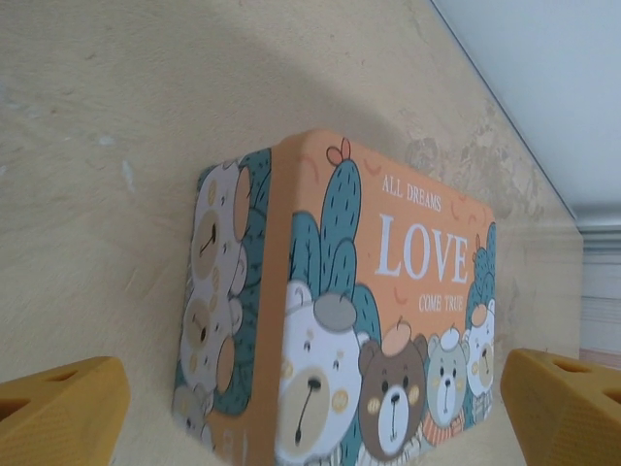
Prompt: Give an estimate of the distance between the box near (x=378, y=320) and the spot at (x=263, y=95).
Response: 134 mm.

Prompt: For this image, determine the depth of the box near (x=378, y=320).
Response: 152 mm.

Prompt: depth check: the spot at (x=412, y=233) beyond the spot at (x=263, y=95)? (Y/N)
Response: N.

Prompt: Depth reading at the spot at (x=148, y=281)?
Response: 161 mm.

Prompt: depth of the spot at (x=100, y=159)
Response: 149 mm.

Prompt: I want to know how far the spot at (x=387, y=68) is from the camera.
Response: 292 mm.

